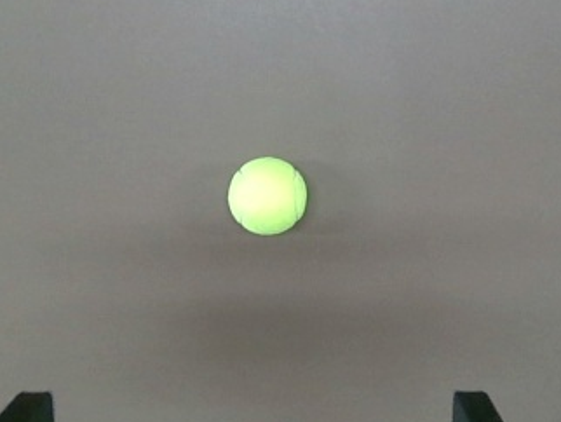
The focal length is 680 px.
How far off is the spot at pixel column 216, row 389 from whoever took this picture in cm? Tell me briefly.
Close to 65.2 centimetres.
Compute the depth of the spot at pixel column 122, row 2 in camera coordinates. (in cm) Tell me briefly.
Somewhere near 58.2 centimetres.
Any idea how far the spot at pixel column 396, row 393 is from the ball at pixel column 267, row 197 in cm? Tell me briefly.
~22.9 centimetres
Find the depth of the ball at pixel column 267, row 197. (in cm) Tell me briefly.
56.2 centimetres, roughly.
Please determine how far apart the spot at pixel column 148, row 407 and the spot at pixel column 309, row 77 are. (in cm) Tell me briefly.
~34.4 centimetres
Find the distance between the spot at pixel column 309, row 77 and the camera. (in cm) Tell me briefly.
Somewhere near 58.7 centimetres.
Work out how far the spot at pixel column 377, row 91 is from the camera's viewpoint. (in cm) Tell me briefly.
About 58.6 centimetres.
